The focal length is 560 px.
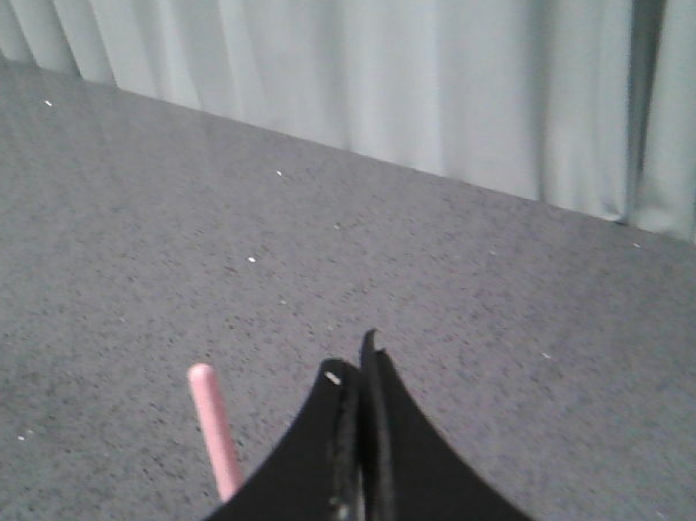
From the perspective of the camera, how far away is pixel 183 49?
79.1cm

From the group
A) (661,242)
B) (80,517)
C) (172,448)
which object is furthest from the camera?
(661,242)

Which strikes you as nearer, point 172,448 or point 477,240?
point 172,448

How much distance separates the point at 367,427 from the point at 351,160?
629 millimetres

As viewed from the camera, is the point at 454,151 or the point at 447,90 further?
the point at 454,151

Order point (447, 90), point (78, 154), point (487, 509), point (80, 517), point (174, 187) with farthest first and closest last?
point (78, 154) → point (174, 187) → point (447, 90) → point (80, 517) → point (487, 509)

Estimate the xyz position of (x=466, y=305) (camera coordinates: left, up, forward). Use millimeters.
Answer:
(-105, -40, 498)

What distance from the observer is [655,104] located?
0.477 meters

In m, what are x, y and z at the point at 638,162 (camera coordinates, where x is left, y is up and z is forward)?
(-0.267, 0.090, 0.520)

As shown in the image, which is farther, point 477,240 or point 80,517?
point 477,240

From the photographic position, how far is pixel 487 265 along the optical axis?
21.09 inches

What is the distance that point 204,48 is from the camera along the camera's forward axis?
765mm

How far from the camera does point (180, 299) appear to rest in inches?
20.97

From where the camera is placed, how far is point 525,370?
441 millimetres

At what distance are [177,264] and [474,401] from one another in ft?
1.062

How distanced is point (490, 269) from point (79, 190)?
505mm

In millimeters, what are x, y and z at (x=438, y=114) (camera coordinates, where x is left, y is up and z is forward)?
(-99, 159, 613)

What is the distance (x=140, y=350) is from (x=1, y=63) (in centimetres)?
89.7

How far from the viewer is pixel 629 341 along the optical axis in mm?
455

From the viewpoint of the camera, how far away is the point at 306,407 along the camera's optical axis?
0.092 meters

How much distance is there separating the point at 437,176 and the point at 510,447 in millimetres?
351

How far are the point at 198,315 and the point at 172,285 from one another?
0.057m

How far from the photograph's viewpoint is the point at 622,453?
0.385 m
